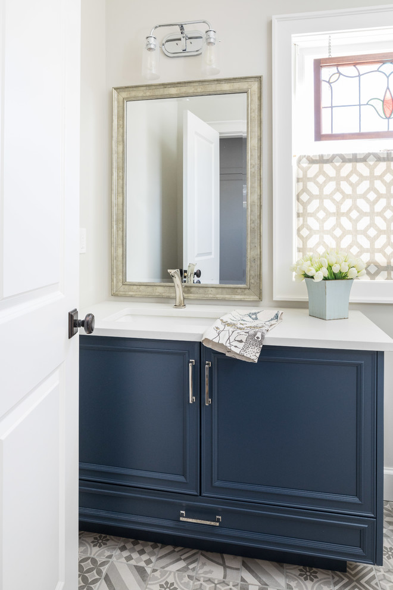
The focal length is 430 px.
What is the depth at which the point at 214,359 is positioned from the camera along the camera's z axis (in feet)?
4.87

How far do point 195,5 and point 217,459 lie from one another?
2.00 meters

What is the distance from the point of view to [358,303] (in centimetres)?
192

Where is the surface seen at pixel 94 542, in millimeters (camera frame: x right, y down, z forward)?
(-394, 951, 1657)

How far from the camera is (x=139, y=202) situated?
6.91ft

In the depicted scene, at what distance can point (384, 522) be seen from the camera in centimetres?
178

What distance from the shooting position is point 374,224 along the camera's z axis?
1.93 meters

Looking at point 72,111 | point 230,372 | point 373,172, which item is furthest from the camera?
point 373,172

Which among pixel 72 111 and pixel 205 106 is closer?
pixel 72 111

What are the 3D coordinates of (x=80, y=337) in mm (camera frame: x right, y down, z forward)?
(-427, 156, 1578)

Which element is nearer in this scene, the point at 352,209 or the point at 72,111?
the point at 72,111

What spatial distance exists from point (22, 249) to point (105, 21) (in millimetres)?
1805

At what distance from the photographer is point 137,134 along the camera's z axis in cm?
210

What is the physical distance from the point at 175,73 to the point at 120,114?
1.06ft

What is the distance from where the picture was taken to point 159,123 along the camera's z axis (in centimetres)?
206

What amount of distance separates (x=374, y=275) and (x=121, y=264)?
3.92 ft

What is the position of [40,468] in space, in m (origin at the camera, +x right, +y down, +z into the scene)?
(-0.34, 0.37, 0.93)

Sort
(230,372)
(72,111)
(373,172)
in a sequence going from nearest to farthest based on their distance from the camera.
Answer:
(72,111) → (230,372) → (373,172)

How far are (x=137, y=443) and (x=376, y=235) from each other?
135 centimetres

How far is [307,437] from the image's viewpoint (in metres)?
1.43

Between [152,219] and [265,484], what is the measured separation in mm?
1269

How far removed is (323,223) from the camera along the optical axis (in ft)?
6.50

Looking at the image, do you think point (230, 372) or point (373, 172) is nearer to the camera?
point (230, 372)
